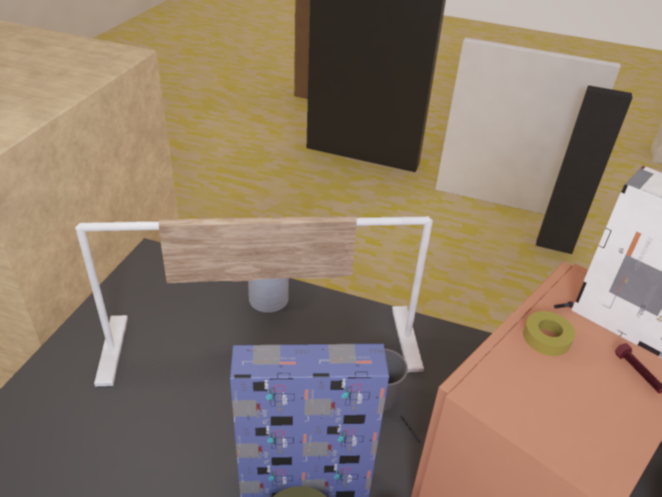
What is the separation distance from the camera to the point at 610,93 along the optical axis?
2.298 m

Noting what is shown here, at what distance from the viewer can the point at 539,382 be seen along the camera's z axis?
769 millimetres

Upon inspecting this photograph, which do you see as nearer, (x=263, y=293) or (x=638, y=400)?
(x=638, y=400)

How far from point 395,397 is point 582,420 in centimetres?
36.6

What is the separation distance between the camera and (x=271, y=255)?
1.010 m

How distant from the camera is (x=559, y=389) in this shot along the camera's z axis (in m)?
0.762

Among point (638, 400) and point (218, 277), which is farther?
point (218, 277)

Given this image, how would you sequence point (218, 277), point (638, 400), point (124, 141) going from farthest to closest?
point (124, 141), point (218, 277), point (638, 400)

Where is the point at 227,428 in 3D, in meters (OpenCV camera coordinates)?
(-0.170, 0.296, 1.017)

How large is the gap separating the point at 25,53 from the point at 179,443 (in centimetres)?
104.6

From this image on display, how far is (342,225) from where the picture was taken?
985 millimetres

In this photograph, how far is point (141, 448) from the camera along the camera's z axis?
98.2cm

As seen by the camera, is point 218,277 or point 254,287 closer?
point 218,277

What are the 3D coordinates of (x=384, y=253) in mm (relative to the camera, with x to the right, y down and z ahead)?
(234, 20, 2708)

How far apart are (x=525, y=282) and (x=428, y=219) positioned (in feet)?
5.732

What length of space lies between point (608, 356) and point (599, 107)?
5.891 feet

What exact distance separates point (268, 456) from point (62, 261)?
794mm

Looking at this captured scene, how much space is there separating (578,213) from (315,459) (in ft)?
6.943

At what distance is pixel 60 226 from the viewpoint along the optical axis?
4.453ft

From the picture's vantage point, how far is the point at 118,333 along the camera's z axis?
1149 mm

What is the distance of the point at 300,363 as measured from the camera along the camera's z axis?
761 millimetres

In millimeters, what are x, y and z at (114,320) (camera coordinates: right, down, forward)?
(-411, 136, 1174)

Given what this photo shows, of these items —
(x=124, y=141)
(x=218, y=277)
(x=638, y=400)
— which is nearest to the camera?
(x=638, y=400)
